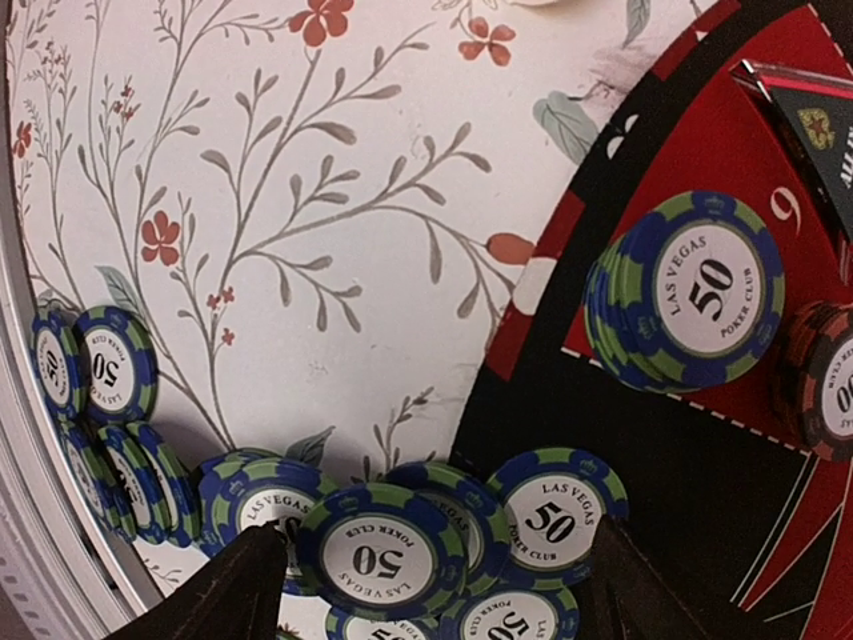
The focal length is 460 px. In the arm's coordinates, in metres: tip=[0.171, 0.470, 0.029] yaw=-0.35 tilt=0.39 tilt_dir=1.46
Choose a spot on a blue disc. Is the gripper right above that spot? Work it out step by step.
Blue disc: at (555, 492)
Where the gripper would land: (434, 549)
Gap right in the picture ≈ 0.029 m
Gap up in the picture ≈ 0.009 m
Picture right, in the arm's axes = (cos(yaw), sin(yaw)) = (cos(-0.35), sin(-0.35)) = (0.939, -0.343)
Picture up, in the arm's axes = (-sin(yaw), cos(yaw)) = (0.343, 0.939)
Move = gap right × picture right + gap up × picture up = 0.029 × (0.939, -0.343) + 0.009 × (0.343, 0.939) = (0.030, -0.001) m
New position = tip + move = (0.171, 0.470) + (0.030, -0.001) = (0.201, 0.469) m
Distance to move = √(0.030² + (-0.001)²) = 0.030 m
Lined up (within 0.02 m)? 0.030 ≥ 0.02, so no
